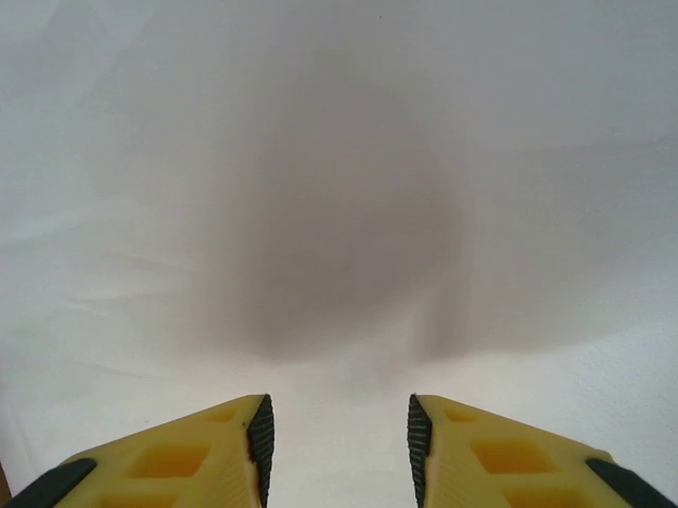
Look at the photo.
depth at pixel (30, 446)	145 mm
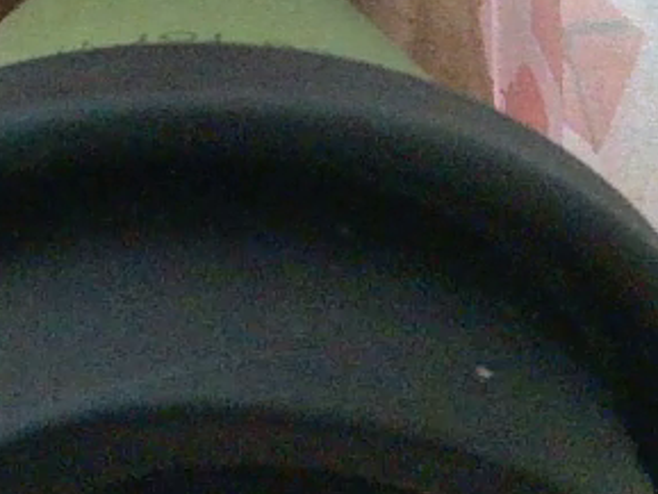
depth at pixel (645, 388)	74 mm
